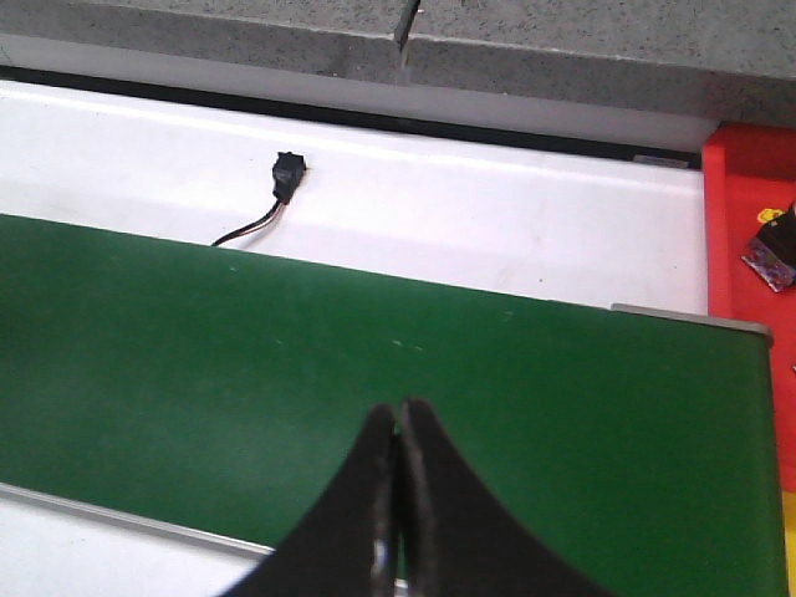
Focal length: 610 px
Question: If you want to line up with the red tray seen at x=750, y=161, is it a left or a right move?
Answer: I'd say right.

Question: Along the approach direction, how far is the red tray seen at x=750, y=161 past the fingertips, in m?
Answer: That'd be 0.336m.

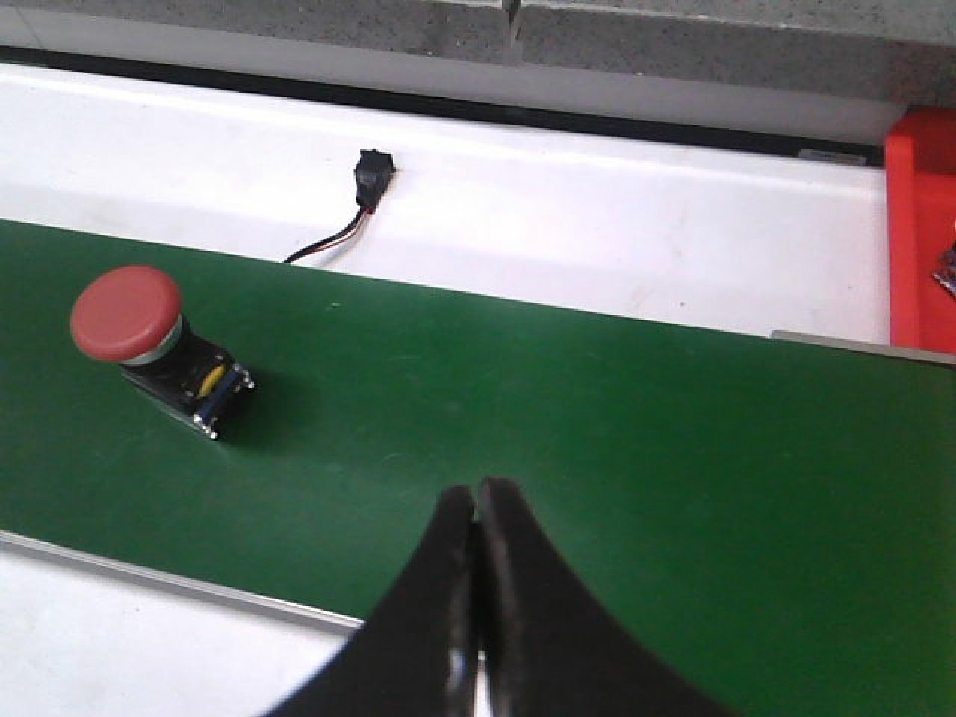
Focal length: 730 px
Question: If you want to line up with the red tray seen at x=920, y=142, is it a left or a right move?
Answer: I'd say right.

Question: Along the approach direction, how far is the red tray seen at x=920, y=142 past the fingertips, in m?
Answer: That'd be 0.326m.

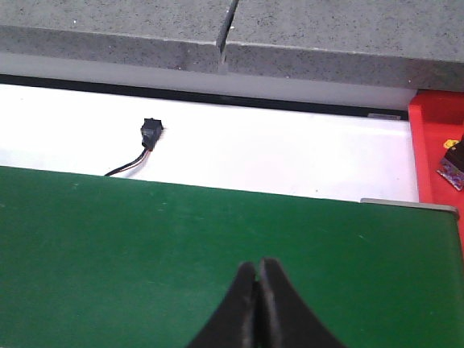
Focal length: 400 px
Question: If you want to line up with the red tray seen at x=439, y=113, is it a left or a right move?
Answer: I'd say right.

Question: Along the approach direction, how far is the red tray seen at x=439, y=113 past the fingertips, in m?
Answer: That'd be 0.359m.

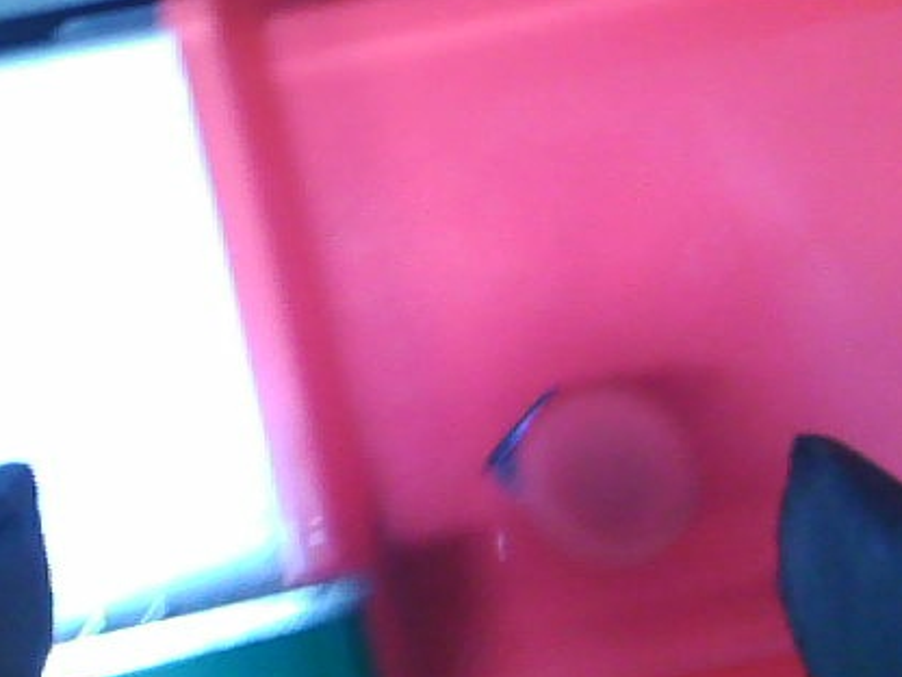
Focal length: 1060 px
Question: If you want to line up with the red tray seen at x=731, y=135, is it a left or a right move?
Answer: I'd say right.

Question: Along the approach direction, how far is the red tray seen at x=731, y=135 past the fingertips, in m?
Answer: That'd be 0.214m.

